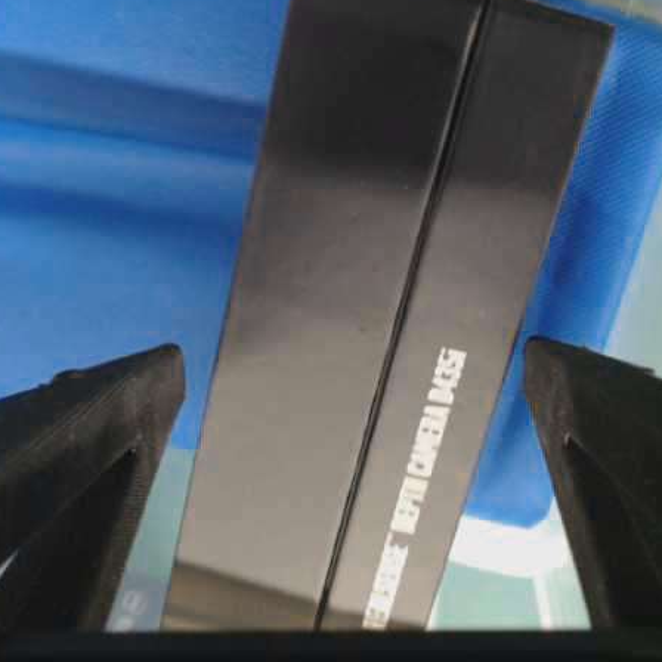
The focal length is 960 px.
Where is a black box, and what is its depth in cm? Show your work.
Location: (430, 96)
Edge pixels: (234, 286), (508, 352)
Apparent span = sqrt((508 - 234)^2 + (352 - 286)^2) = 282 px
Real span ≈ 5.0 cm
Distance from the camera = focal length * real span / apparent span = 960 * 5.0 / 282 = 17.0 cm
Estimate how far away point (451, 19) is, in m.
0.15
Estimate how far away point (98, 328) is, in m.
0.28
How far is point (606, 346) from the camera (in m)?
0.29
